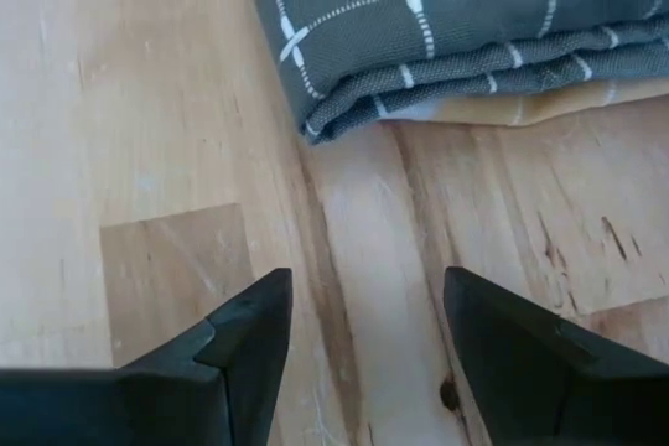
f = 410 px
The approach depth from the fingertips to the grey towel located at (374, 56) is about 1.5 cm.
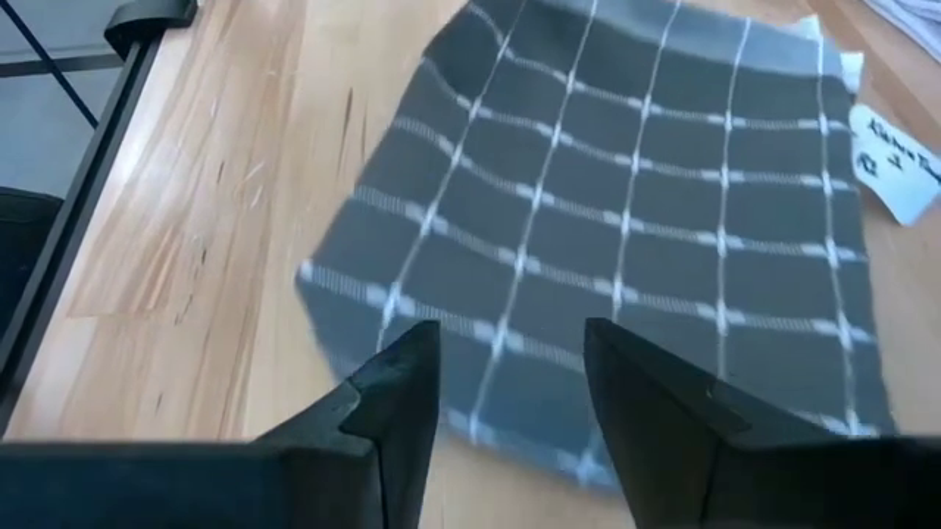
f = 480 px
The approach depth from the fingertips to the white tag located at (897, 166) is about 12.2 cm.
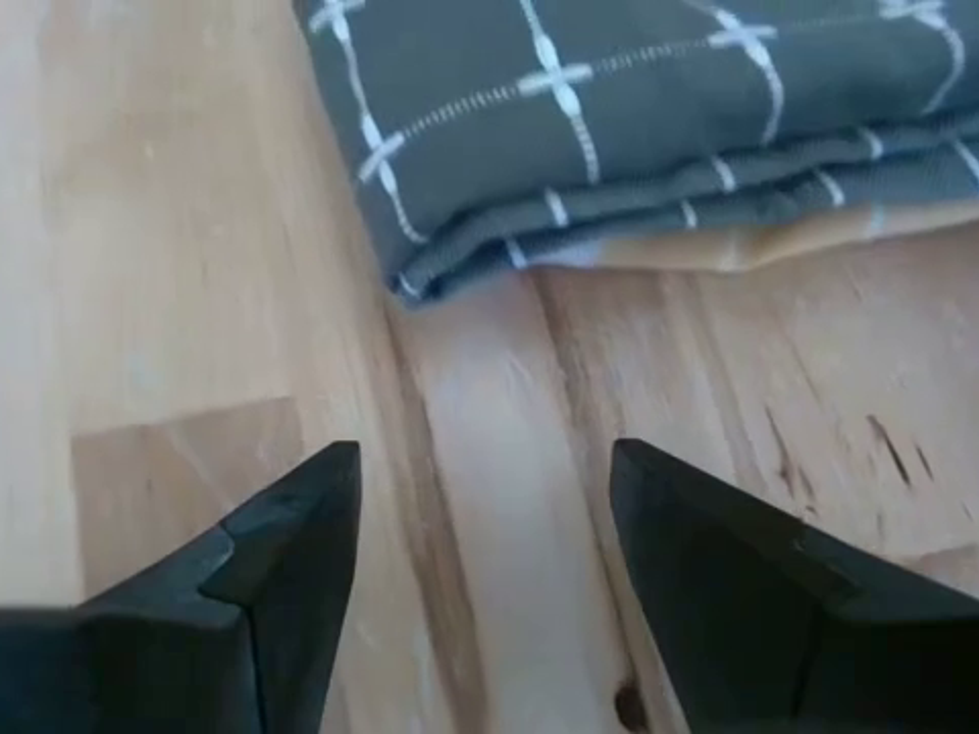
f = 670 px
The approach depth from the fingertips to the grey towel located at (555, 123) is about 1.9 cm.
